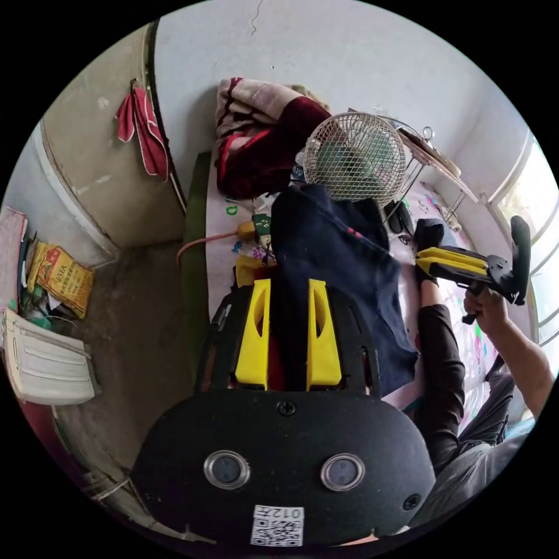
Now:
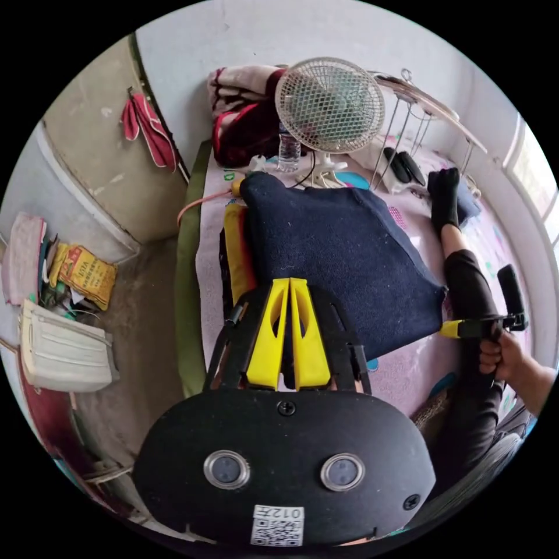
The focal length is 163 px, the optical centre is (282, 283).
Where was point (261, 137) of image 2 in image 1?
[266, 168]
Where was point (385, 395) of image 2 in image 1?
hidden
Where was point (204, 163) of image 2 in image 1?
[202, 184]
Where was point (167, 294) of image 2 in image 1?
[149, 308]
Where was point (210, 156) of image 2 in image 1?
[210, 177]
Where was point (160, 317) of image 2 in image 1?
[141, 331]
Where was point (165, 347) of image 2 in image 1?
[147, 364]
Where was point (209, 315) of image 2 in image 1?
hidden
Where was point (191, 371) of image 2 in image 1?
hidden
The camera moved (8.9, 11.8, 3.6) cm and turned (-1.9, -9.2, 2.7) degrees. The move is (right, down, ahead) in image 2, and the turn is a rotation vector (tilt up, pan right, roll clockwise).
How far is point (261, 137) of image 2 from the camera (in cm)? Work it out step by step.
Match in image 1: (266, 168)
Lens distortion: too large to triangulate
Depth by eye: about 48.7 cm
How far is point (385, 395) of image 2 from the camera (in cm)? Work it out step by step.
Match in image 1: hidden, so can't triangulate
Depth by eye: about 24.6 cm
